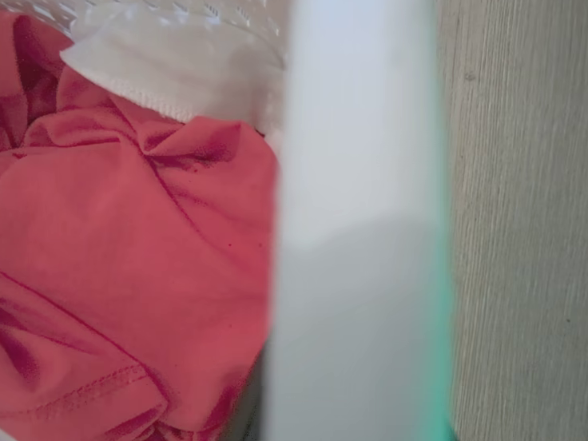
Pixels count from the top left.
Query: Measure how far the spot at pixel [522, 411] and the spot at pixel [474, 145] are from each other.
(A) 3in (B) 15in (C) 7in (D) 1in
Result: (C)
Query: Is the spot at pixel [524, 379] at less than 4in from the camera?
(A) Yes (B) No
Result: (B)
Query: what's the real distance the spot at pixel [543, 313] to the spot at pixel [587, 135]
(A) 23in (B) 5in (C) 13in (D) 8in
Result: (B)
Query: Would you say the spot at pixel [587, 135] sits under 3.8in away from the camera?
(A) No (B) Yes
Result: (A)
Query: Is the gap between the camera and the spot at pixel [483, 67] smaller than 5in?
(A) Yes (B) No
Result: (B)
Query: The spot at pixel [524, 379] to the spot at pixel [483, 67], how far?
(A) 8in (B) 21in (C) 13in
Result: (A)
Query: From the camera, how far is the spot at pixel [474, 145]?
(A) 14in (B) 10in
Result: (B)
